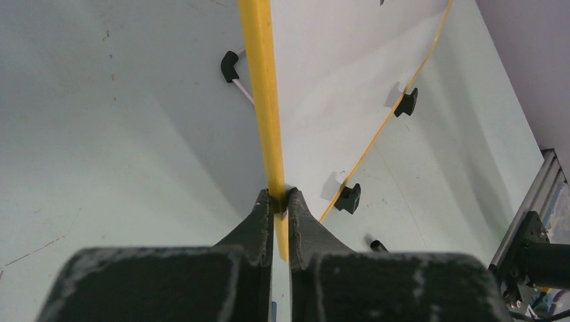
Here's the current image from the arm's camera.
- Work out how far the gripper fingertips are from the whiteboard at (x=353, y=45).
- 0.084m
